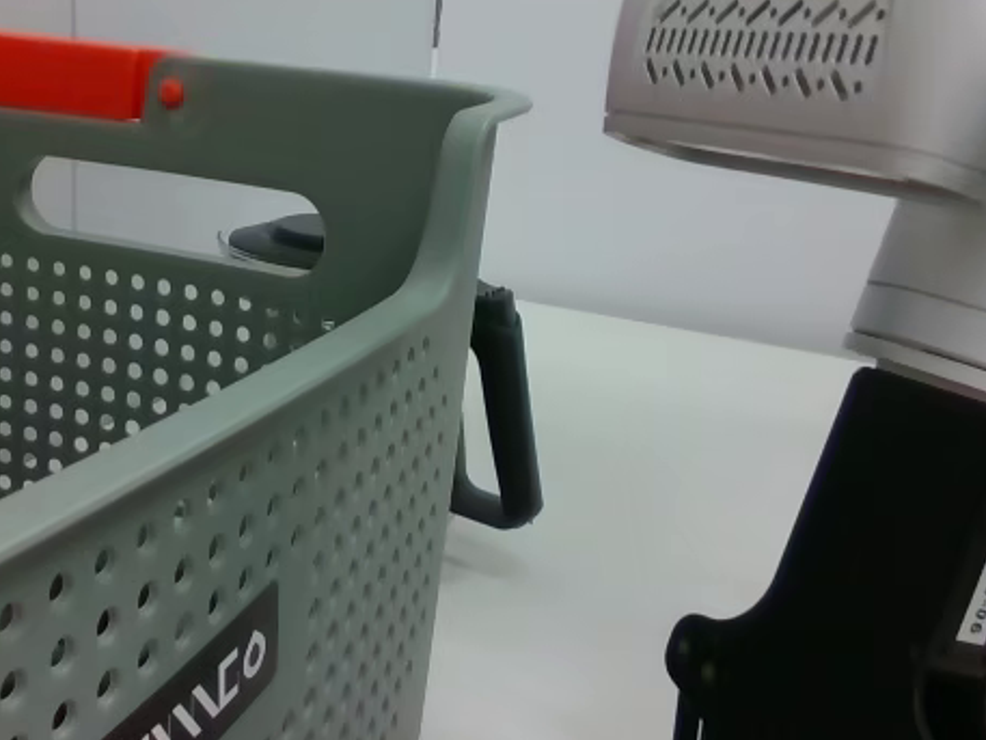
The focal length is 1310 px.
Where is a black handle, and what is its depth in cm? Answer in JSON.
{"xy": [497, 331], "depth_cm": 47.7}
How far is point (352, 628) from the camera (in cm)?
29.0
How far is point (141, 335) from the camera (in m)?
0.432
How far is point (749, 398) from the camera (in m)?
0.725
